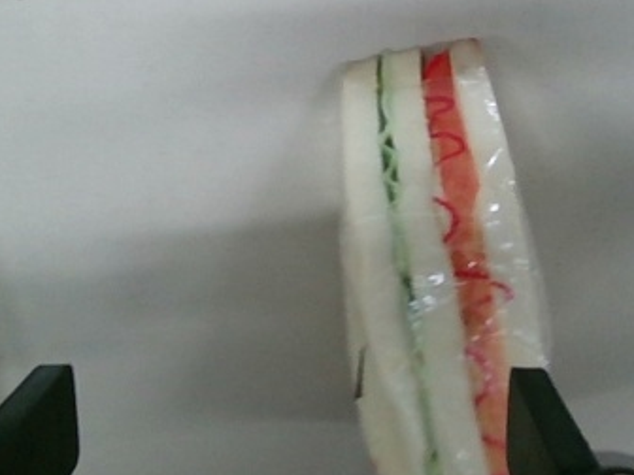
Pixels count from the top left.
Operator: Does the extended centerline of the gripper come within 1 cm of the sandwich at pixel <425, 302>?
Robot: No.
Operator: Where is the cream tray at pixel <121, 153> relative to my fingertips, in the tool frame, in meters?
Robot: Left 0.069 m / up 0.032 m / forward 0.103 m.
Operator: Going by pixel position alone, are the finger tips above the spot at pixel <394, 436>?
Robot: Yes.
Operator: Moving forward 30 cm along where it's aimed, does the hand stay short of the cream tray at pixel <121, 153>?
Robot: No.
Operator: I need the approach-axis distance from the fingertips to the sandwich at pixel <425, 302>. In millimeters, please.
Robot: 37 mm.
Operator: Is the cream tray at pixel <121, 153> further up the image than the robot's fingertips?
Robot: Yes.
